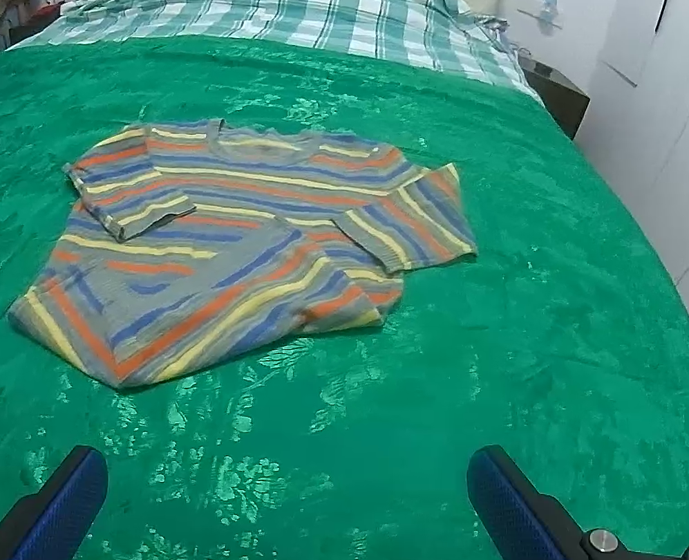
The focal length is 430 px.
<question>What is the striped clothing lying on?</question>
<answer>The striped clothing is lying on a shiny green cover.</answer>
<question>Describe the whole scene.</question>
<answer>A striped garment lies partly folded on a bright green cover spread over what looks like a bed. Green and white checked fabric is at the far end, with a dark piece of furniture and pale surfaces to the right. Two dark blue gripper fingers reach in from the bottom corners.</answer>
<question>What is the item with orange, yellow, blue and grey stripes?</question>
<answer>A striped knit sweater.</answer>
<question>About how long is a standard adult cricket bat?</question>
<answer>A full-size cricket bat is usually a little under one metre long.</answer>
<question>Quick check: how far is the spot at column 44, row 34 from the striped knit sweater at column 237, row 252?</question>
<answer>In the real scene, the spot at column 44, row 34 and the striped knit sweater at column 237, row 252 are separated by 142.7 cm, point to point.</answer>
